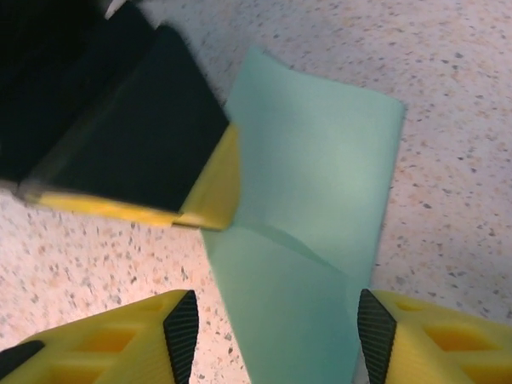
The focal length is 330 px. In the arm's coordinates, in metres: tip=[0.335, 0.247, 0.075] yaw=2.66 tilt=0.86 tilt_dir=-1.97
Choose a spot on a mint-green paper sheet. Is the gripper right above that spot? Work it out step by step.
Mint-green paper sheet: pixel (292, 262)
Where the gripper would land: (292, 313)
Gap right in the picture ≈ 0.000 m
Gap up in the picture ≈ 0.023 m
Picture right, in the arm's axes = (cos(yaw), sin(yaw)) = (cos(2.66), sin(2.66)) = (-0.886, 0.463)
Picture up, in the arm's axes = (-sin(yaw), cos(yaw)) = (-0.463, -0.886)
Move = gap right × picture right + gap up × picture up = 0.000 × (-0.886, 0.463) + 0.023 × (-0.463, -0.886) = (-0.011, -0.020) m
New position = tip + move = (0.335, 0.247) + (-0.011, -0.020) = (0.324, 0.227) m
Distance to move = √((-0.011)² + (-0.020)²) = 0.023 m
Lined up (within 0.02 m)? 0.023 ≥ 0.02, so no
